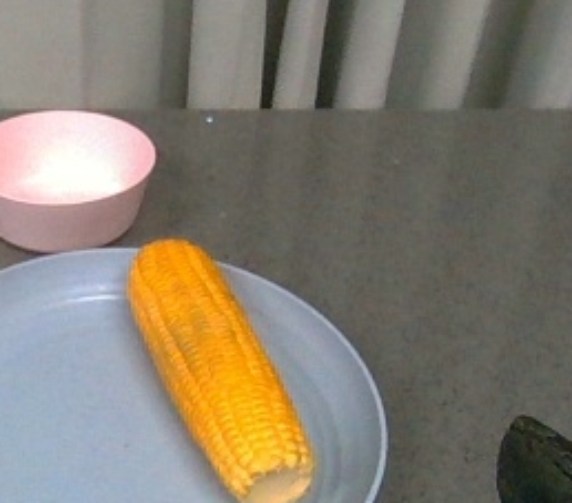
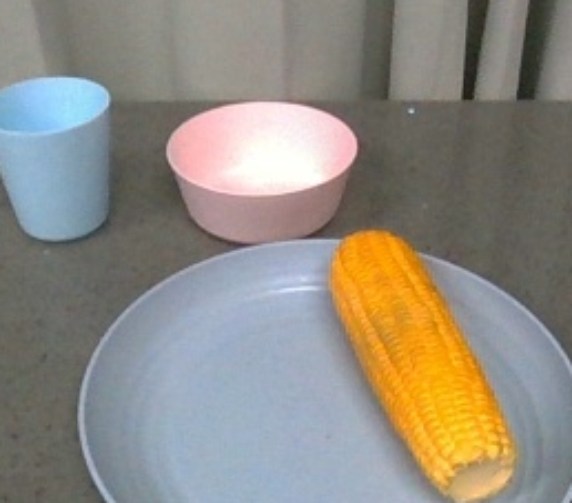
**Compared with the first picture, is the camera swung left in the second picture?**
Yes.

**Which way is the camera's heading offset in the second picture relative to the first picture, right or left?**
Left.

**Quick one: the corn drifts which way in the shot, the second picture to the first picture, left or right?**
Left.

